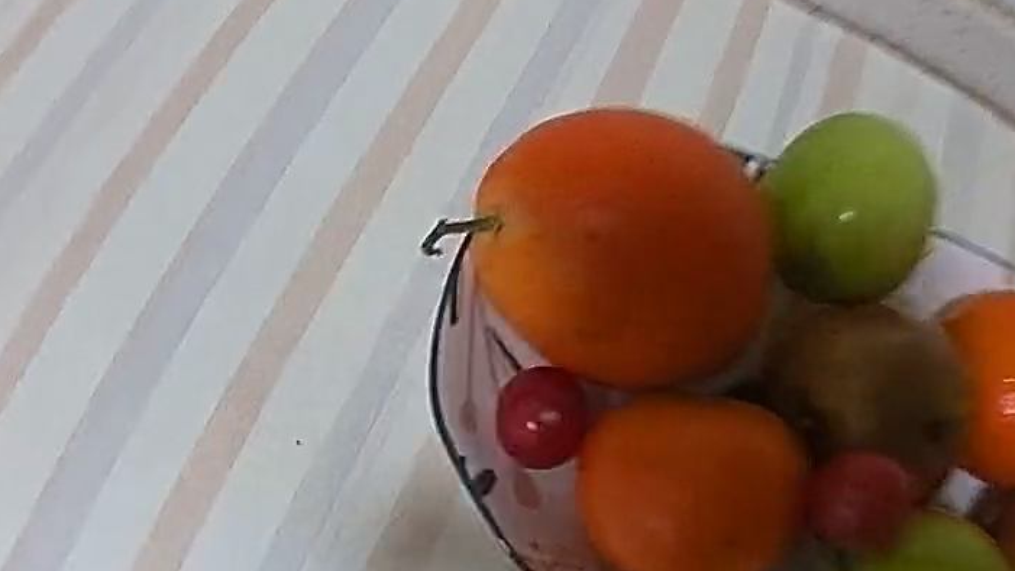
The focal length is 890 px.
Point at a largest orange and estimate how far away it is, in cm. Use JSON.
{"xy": [624, 244], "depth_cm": 20.6}
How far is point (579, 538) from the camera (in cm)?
24.6
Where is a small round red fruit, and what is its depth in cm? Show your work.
Pixel: (545, 407)
Opposite edges: (542, 367), (542, 468)
Size in pixels = 468 - 367 = 101 px
True size ≈ 2.7 cm
Depth = focal length * true size / size in pixels = 890 * 2.7 / 101 = 23.8 cm
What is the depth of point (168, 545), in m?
0.257
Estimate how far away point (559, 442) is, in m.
0.234
